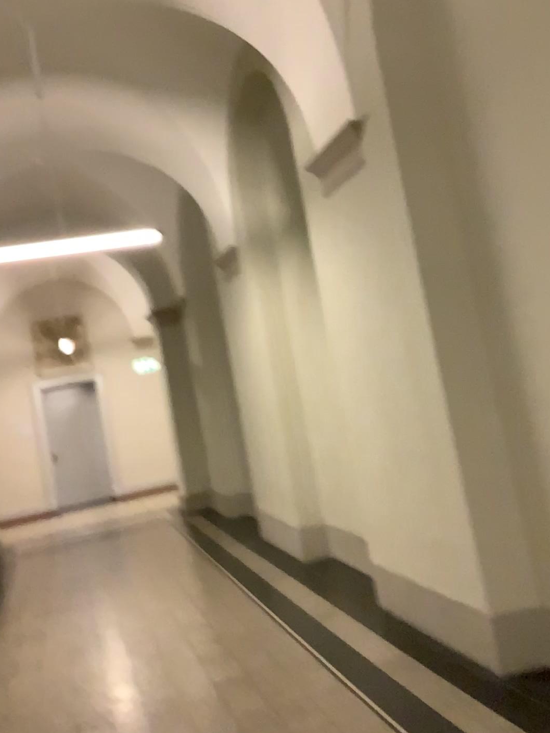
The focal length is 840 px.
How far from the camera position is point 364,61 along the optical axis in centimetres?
464

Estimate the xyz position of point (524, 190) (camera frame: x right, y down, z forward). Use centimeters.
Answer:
(115, -81, 381)

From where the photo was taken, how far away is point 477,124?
162 inches

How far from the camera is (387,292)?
4956mm

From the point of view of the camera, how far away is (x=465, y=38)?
160 inches

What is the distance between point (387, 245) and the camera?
4819 mm

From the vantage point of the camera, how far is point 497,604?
4269mm

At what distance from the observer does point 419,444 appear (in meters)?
4.90

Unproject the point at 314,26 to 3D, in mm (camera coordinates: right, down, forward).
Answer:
(229, -2001, 4802)

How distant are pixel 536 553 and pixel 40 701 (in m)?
3.01

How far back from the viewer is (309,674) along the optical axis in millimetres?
4960

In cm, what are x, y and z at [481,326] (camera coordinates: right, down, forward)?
(107, -20, 433)

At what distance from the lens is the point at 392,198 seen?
463 cm
